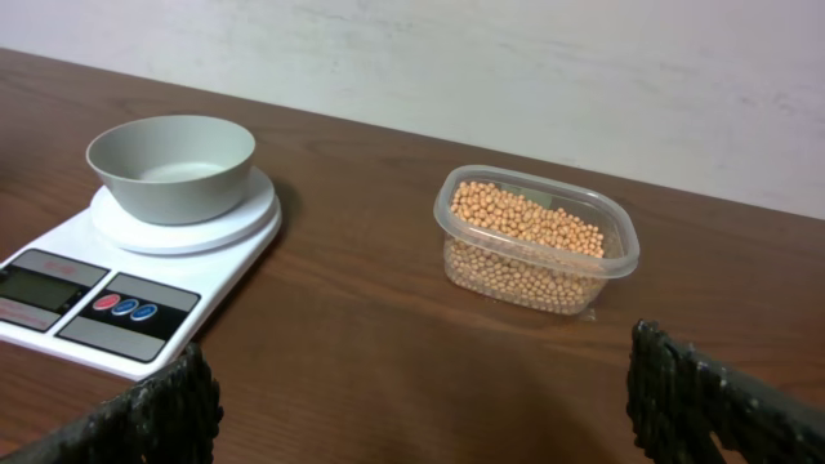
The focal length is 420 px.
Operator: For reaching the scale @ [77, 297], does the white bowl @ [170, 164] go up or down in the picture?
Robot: down
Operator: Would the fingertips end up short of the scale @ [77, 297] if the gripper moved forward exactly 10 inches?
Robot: no
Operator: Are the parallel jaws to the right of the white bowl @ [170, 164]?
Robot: yes
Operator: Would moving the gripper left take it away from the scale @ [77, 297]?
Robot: no
